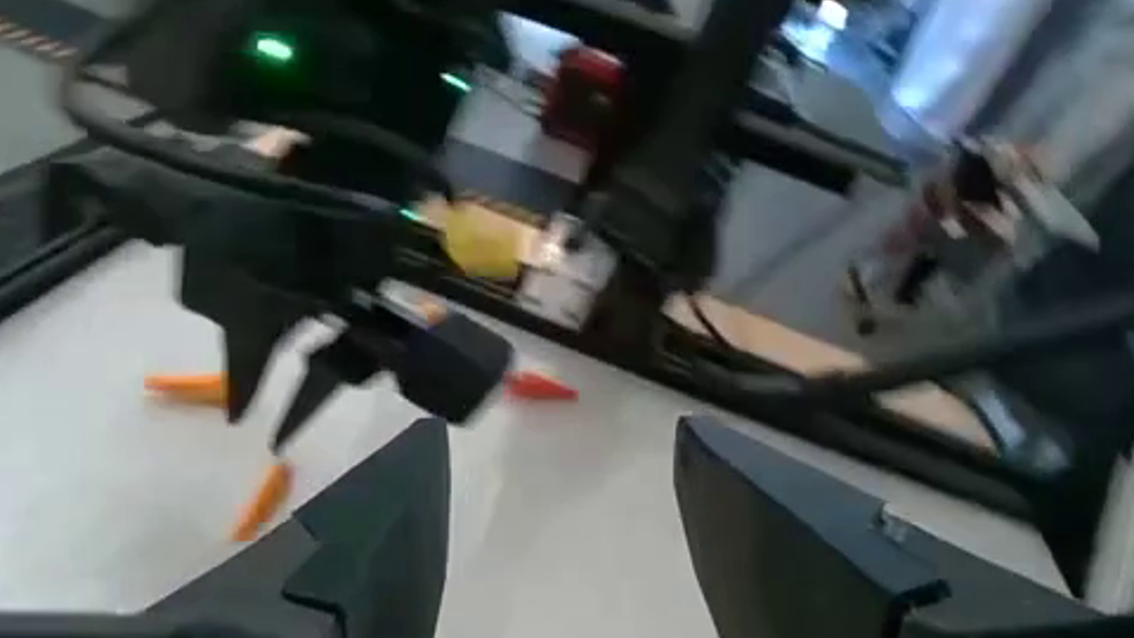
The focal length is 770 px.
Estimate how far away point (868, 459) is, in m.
0.593
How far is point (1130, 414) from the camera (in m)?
0.559
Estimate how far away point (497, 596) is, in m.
0.402
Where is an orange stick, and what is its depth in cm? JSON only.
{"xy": [272, 492], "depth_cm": 40.7}
